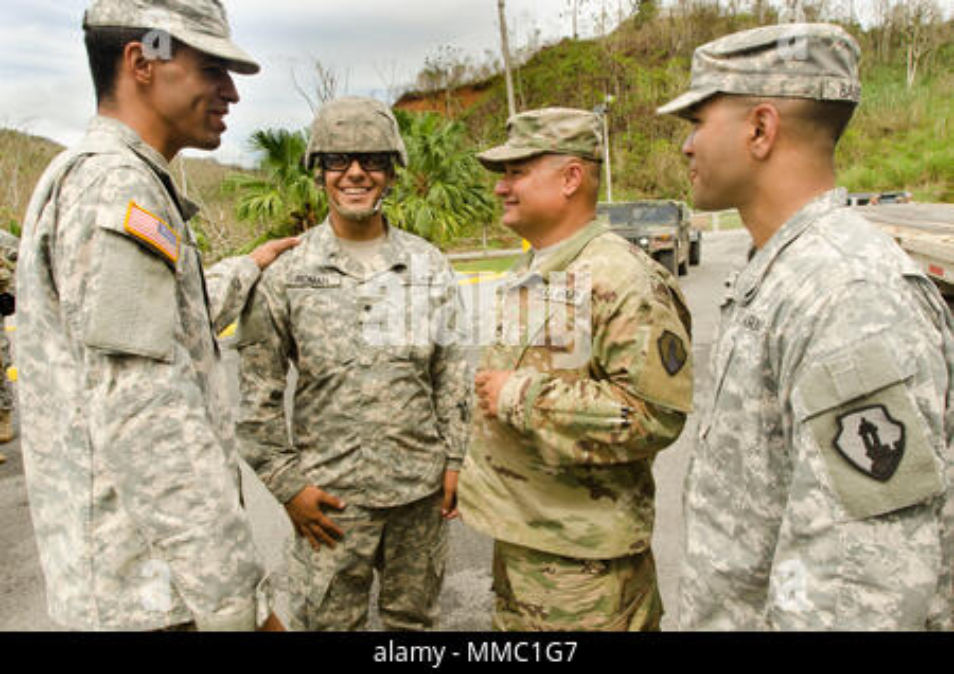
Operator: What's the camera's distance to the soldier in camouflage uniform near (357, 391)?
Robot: 172cm.
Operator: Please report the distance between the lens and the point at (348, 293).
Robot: 174cm.
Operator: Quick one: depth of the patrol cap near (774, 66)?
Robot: 116cm.
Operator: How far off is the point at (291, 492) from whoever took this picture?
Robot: 169cm.
